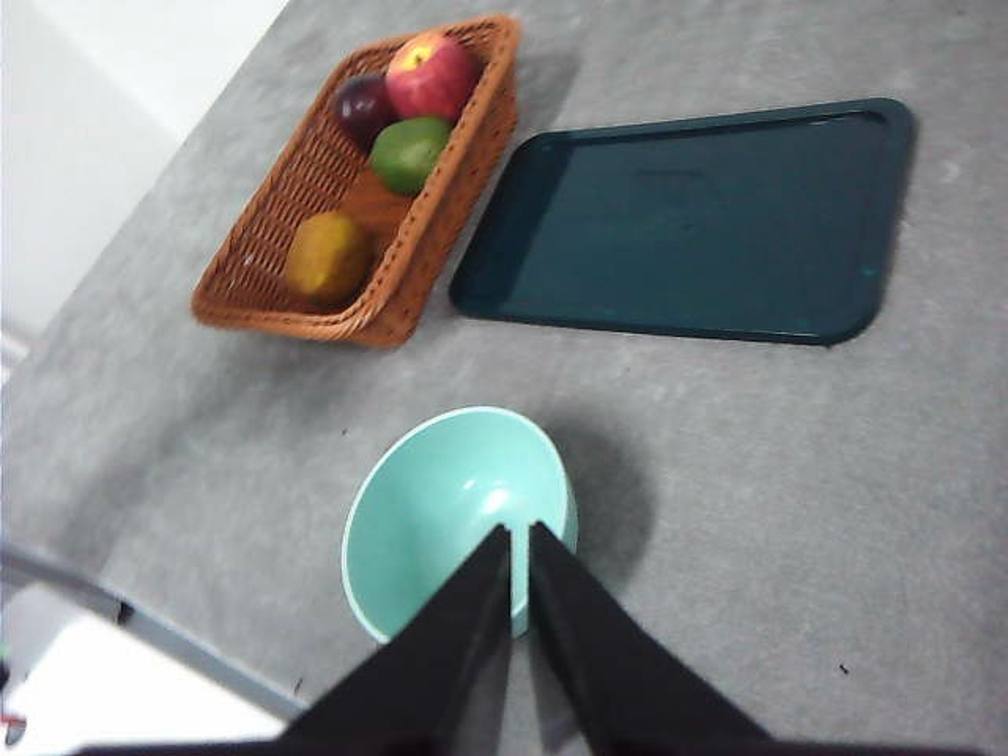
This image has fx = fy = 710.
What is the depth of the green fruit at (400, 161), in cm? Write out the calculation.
True span ≈ 5.9 cm
Endpoints: (387, 188), (423, 116)
Span in pixels = √((423 − 387)² + (188 − 116)²) = 80 px
Distance = focal length × true span / span in pixels = 710 × 5.9 / 80 = 52.4 cm
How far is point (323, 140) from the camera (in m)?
0.597
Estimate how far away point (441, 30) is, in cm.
55.9
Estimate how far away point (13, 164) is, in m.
1.263
